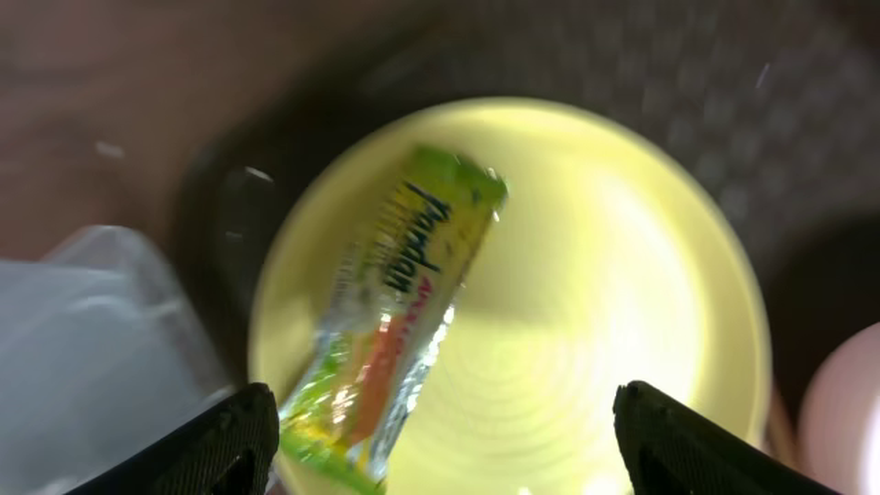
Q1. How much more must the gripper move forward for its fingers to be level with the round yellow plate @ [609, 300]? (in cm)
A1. 8.0

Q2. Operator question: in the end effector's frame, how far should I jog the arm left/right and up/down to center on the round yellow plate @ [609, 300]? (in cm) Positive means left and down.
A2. -6.7, 2.5

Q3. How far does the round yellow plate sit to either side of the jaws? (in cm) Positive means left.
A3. -6.7

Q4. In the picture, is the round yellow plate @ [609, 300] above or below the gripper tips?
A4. above

